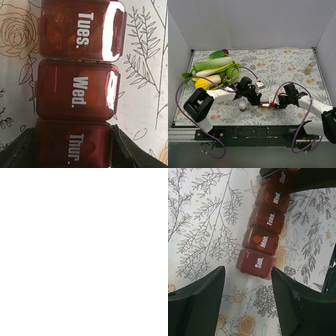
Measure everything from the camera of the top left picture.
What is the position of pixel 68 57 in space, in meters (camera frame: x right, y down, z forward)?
(-0.007, -0.012, 0.125)

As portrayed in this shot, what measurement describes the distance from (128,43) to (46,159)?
81 millimetres

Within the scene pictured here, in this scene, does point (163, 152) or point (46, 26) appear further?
point (163, 152)

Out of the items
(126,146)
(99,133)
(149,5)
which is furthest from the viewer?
(149,5)

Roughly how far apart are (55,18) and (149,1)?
2.66 inches

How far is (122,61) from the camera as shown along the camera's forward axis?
0.526ft

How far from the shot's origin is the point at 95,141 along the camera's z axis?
13.2 cm

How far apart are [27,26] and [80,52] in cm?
3.7

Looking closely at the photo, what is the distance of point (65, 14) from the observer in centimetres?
12.1

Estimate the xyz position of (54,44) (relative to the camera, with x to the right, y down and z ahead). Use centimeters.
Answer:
(-1.3, -1.8, 12.2)

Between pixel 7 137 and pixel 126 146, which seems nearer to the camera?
pixel 126 146

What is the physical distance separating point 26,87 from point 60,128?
0.034m

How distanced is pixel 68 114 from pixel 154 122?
0.070 metres

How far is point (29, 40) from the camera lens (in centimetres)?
14.3

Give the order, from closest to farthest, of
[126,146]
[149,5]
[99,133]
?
1. [126,146]
2. [99,133]
3. [149,5]

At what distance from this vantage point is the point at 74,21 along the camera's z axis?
0.399 feet

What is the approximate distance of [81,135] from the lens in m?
0.130

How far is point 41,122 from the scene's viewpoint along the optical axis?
0.416 ft

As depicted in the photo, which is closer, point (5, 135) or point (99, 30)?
point (99, 30)

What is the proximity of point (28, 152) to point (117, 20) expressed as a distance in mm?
72

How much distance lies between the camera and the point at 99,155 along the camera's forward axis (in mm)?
133

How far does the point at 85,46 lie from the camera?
12.4cm

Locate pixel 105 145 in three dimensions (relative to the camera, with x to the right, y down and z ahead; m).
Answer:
(0.011, 0.031, 0.134)
